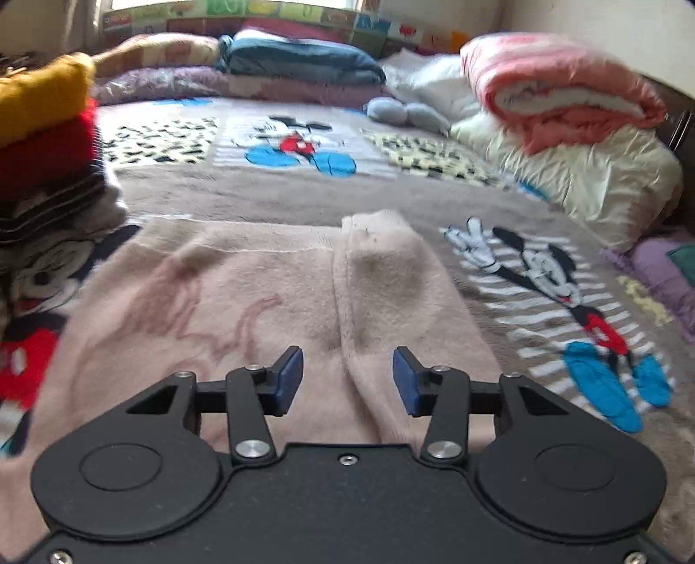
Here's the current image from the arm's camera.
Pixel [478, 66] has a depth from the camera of 71.7 centimeters.
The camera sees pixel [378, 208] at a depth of 41.2 centimeters.
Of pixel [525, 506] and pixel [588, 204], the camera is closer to pixel [525, 506].
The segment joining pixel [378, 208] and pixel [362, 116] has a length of 58.9 centimeters.
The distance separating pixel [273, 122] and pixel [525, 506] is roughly 76.6 centimeters.
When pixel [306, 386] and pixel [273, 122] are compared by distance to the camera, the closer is pixel [306, 386].
